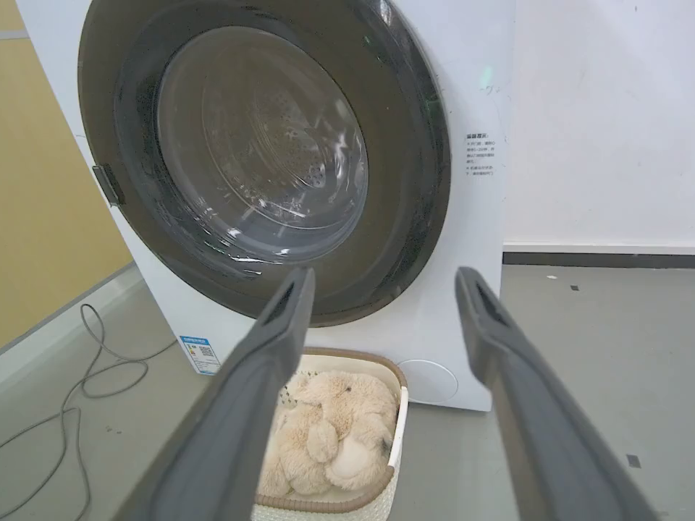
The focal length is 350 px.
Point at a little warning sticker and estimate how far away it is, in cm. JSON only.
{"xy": [480, 142], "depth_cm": 38.1}
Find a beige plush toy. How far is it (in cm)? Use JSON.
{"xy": [331, 440], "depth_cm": 49.2}
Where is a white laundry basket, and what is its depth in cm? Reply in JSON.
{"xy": [367, 501], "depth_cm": 40.3}
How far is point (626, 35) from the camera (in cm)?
70.2
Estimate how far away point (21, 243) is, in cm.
90.8
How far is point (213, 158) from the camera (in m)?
0.532
